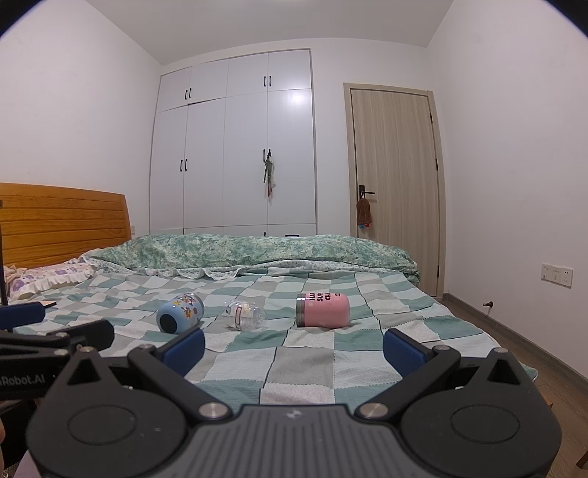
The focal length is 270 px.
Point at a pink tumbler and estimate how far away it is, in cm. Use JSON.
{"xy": [322, 310], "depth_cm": 55.9}
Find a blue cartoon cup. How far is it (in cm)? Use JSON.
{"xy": [180, 313], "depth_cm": 51.6}
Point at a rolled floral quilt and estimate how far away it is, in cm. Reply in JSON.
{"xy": [250, 253], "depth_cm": 124.4}
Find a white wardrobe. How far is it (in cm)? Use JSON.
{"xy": [235, 147], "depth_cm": 229.2}
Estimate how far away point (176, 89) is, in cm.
225.0
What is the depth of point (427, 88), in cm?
204.5
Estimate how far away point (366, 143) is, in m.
2.19
